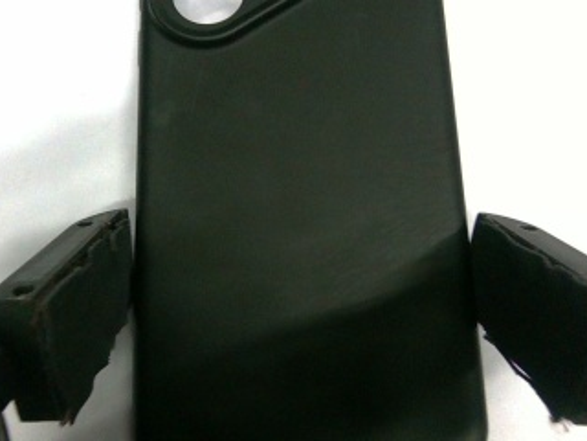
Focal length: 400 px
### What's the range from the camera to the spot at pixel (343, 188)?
9.4 cm.

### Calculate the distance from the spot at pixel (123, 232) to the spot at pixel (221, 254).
2.2 cm.

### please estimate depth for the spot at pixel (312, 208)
9.3 cm.

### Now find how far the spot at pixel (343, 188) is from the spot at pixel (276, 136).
2.0 cm.

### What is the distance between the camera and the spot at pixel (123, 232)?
8.6 cm.

